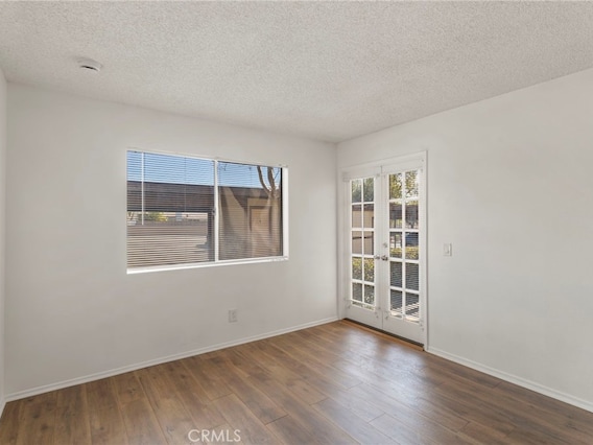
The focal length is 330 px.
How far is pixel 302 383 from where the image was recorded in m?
2.82

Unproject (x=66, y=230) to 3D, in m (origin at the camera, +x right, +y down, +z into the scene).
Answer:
(-1.97, 0.07, 2.76)

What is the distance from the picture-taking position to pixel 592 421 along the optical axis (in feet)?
7.52

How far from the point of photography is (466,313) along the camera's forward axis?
10.4ft

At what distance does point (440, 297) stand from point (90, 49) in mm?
3638

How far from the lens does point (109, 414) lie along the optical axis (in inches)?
93.4

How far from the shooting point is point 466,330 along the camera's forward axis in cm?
317

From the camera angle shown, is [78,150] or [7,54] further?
[78,150]

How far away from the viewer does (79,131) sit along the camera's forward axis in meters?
2.82

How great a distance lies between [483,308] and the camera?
3.05 metres

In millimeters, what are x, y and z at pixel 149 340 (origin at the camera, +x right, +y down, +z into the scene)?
(-1435, 1149, 3161)

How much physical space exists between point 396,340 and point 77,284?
3.32 metres

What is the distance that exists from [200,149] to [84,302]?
1.83 metres

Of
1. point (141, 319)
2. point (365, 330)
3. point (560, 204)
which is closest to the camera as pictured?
point (560, 204)

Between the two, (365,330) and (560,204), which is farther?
(365,330)

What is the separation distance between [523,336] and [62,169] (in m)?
4.17

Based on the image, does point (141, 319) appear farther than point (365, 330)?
No

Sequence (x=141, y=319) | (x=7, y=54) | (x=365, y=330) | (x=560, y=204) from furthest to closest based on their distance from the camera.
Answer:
(x=365, y=330) → (x=141, y=319) → (x=560, y=204) → (x=7, y=54)

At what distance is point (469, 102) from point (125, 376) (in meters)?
4.07

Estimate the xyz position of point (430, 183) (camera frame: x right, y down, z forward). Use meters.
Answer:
(1.43, -0.42, 3.48)

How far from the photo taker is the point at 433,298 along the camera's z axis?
11.3 feet

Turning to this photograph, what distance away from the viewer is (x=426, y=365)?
3.17 meters

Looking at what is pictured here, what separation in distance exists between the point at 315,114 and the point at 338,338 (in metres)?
2.57
